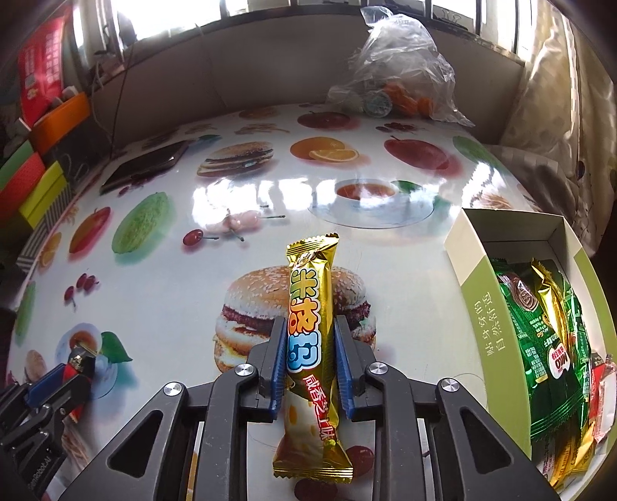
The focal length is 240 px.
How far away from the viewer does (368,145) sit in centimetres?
25.6

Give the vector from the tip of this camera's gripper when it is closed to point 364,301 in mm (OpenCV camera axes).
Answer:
(33, -13, 9)

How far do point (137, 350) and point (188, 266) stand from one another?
75mm

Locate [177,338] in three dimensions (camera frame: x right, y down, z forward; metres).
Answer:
(-0.083, 0.049, 0.131)

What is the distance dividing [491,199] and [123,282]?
0.365m

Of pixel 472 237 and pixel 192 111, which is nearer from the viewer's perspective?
pixel 472 237

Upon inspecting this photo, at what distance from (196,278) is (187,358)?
0.059 metres

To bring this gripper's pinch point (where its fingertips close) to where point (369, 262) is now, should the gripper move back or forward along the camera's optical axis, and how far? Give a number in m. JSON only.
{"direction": "forward", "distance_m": 0.026}

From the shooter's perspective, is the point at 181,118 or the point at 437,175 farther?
the point at 181,118

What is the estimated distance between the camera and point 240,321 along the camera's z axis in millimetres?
136

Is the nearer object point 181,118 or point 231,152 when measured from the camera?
point 231,152

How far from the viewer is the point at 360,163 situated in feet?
0.754

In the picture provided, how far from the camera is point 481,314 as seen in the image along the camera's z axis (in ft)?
0.356

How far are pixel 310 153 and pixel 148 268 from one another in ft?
0.668

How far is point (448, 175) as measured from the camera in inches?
8.46

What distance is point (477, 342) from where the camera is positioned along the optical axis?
111 mm

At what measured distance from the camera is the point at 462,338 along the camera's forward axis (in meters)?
0.116

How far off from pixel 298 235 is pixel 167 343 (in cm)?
12.0

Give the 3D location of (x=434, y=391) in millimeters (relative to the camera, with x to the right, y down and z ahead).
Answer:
(43, 44, 64)

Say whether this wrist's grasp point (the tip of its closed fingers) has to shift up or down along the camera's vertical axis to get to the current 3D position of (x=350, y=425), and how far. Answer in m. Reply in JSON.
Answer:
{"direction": "down", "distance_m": 0.045}

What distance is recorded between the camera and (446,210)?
181 millimetres

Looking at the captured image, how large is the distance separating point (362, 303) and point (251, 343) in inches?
2.73

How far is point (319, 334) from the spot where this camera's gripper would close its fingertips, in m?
0.030

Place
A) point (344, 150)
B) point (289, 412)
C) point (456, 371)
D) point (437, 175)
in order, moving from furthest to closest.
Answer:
point (344, 150)
point (437, 175)
point (456, 371)
point (289, 412)

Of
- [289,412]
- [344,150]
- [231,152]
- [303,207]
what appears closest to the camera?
[289,412]

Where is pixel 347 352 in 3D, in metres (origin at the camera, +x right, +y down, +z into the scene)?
(0.015, 0.034, 0.084)

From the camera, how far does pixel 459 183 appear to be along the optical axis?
20.5 cm
